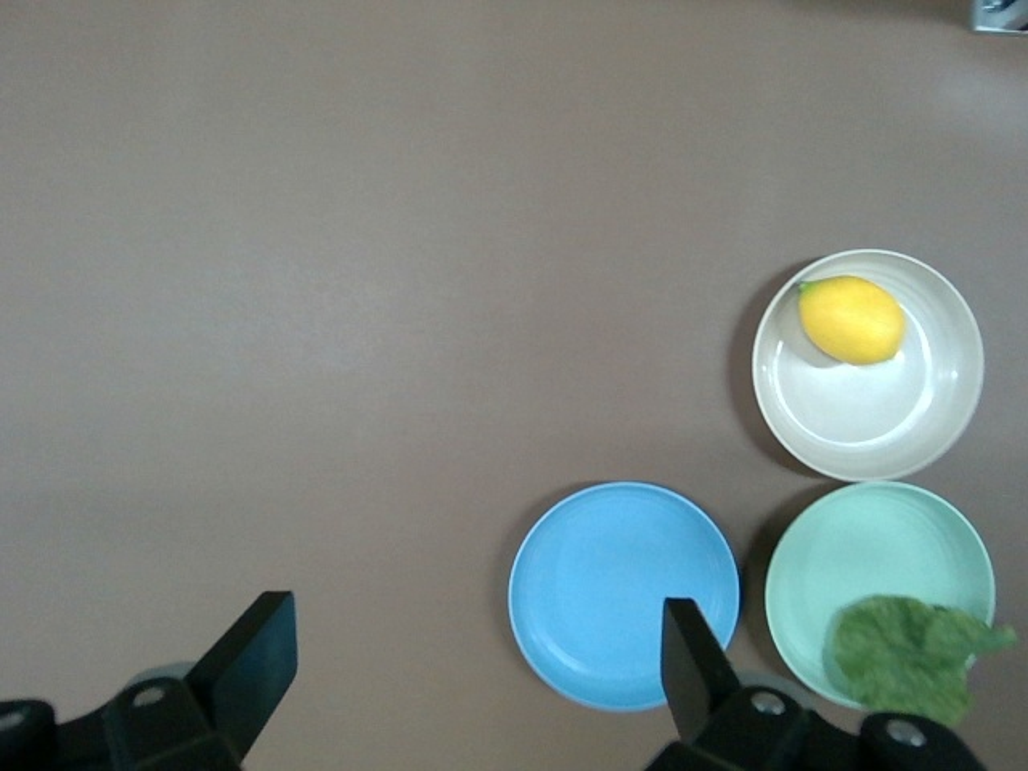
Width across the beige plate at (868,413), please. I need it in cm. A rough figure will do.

20 centimetres

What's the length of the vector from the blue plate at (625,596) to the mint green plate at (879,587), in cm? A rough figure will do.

23 centimetres

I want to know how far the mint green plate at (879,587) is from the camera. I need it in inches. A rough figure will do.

22 inches

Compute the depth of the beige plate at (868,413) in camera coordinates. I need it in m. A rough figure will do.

0.54 metres

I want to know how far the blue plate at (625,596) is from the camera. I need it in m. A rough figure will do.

0.55 metres

